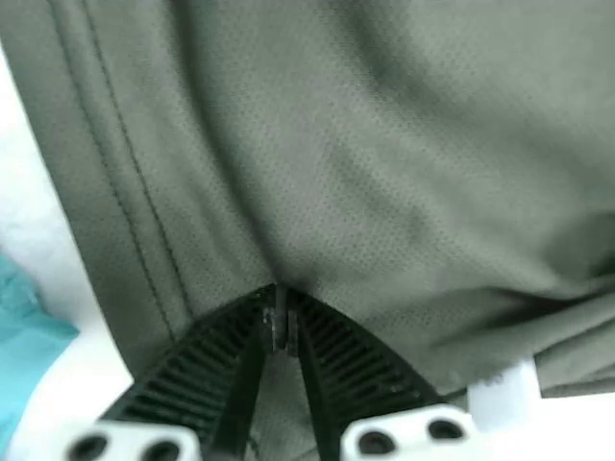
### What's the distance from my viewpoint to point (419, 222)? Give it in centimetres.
I'd say 12.0 cm.

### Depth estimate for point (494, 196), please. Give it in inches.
Maybe 4.9 in.

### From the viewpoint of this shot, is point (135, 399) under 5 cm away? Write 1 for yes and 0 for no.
0

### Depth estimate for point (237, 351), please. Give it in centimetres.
About 9.8 cm from the camera.

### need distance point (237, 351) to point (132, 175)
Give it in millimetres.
Somewhere around 57 mm.

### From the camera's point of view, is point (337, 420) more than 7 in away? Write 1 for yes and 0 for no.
0

